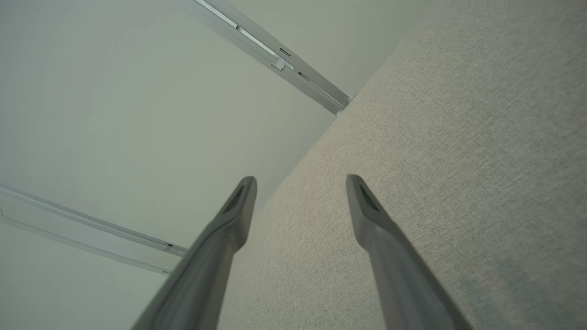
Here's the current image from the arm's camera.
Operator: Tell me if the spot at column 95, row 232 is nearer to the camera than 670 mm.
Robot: No
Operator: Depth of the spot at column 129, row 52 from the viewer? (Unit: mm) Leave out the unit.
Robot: 642
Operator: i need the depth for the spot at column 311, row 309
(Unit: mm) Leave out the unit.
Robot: 244
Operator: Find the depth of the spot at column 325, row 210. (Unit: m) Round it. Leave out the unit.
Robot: 0.30
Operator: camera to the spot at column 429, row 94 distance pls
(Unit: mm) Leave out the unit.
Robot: 246
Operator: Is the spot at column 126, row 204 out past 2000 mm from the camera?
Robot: No
